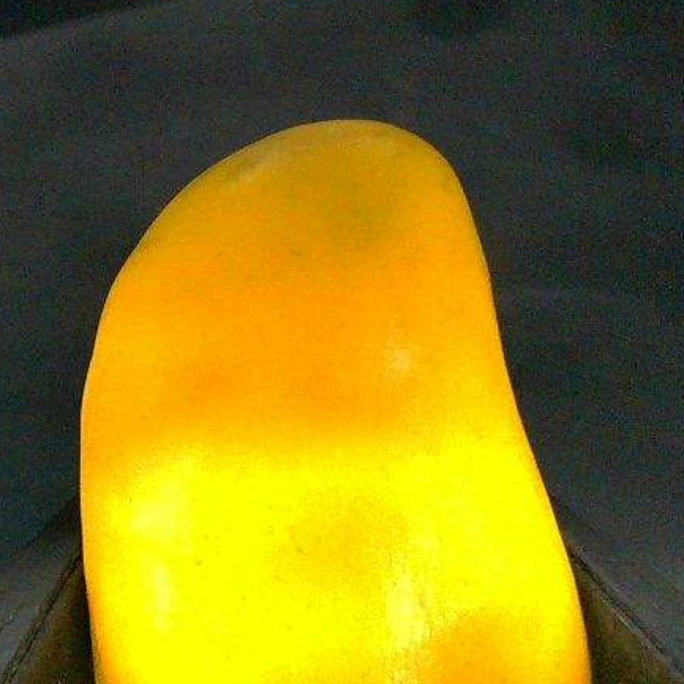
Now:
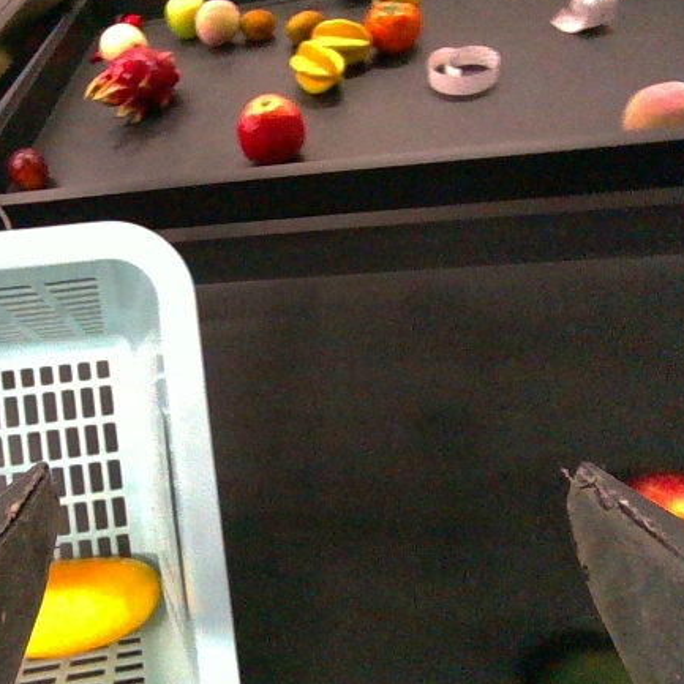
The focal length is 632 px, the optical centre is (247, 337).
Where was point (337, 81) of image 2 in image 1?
out of view
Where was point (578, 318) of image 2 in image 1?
[259, 67]
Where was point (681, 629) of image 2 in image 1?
on the gripper
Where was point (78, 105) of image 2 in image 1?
out of view
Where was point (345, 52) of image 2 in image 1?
out of view
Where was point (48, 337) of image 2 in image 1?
out of view
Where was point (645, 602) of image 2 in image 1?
on the gripper
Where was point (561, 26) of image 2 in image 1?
out of view
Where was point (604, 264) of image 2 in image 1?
out of view
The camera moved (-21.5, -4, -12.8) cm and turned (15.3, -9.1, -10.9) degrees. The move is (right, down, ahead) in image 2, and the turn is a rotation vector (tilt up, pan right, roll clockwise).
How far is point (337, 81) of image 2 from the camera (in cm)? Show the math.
In image 1: out of view, so can't triangulate
Estimated depth: about 97.1 cm
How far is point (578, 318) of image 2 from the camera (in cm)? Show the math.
In image 1: (259, 67)
Lens distortion: small
With the camera's turn undone = (259, 67) rotated by (-15.3, 9.1, 10.9) degrees = (389, 262)
Parallax in x = 389 - 578 = -189 px
Pixels from centre = 389 - 247 = 142 px
Depth = (focal length * move right - pixels from centre * move ahead) / parallax = (632 * (-21.5) - 142 * (-12.8)) / (-189) = (-13588 - (-1817.6)) / (-189) = -11770.4 / (-189) = 62.3 cm
